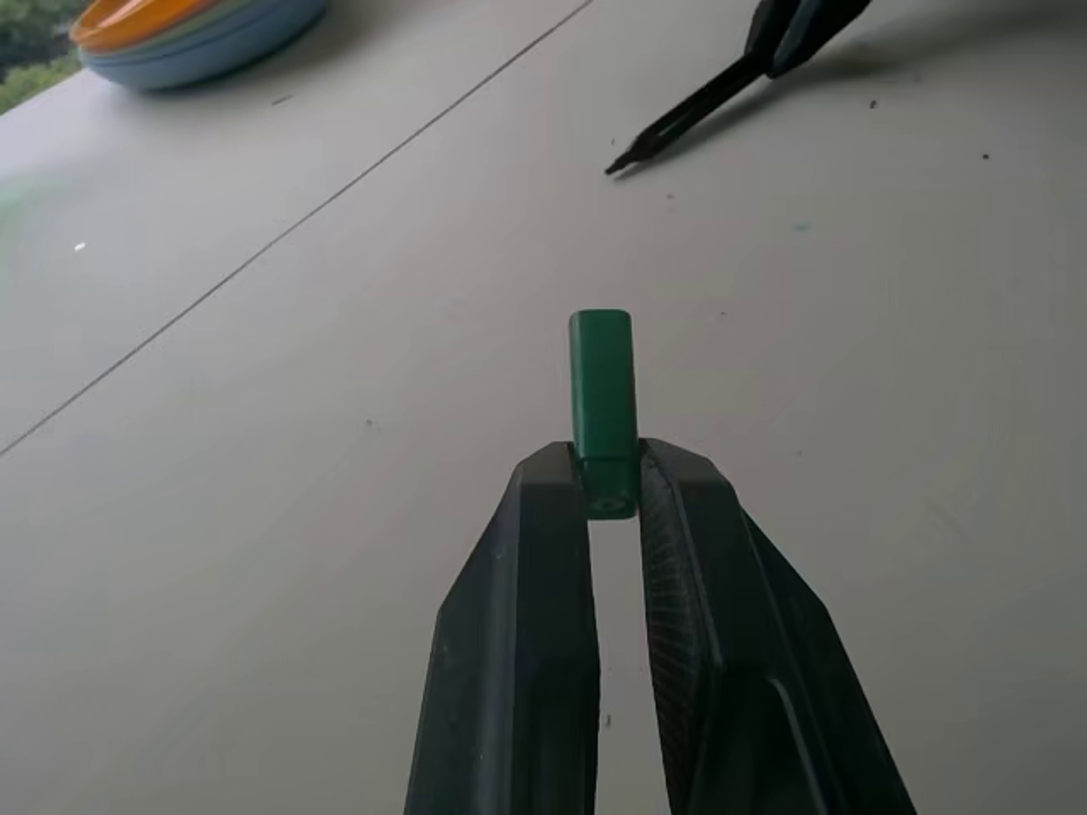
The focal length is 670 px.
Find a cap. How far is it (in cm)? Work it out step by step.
Location: (603, 399)
Opposite edges: (598, 309), (609, 519)
Apparent size = sqrt((609 - 598)**2 + (519 - 309)**2) = 210 px
True size ~ 3.2 cm
Distance from the camera = focal length * true size / apparent size = 670 * 3.2 / 210 = 10.2 cm
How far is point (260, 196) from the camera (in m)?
0.305
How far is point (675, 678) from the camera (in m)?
0.070
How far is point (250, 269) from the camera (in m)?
0.269
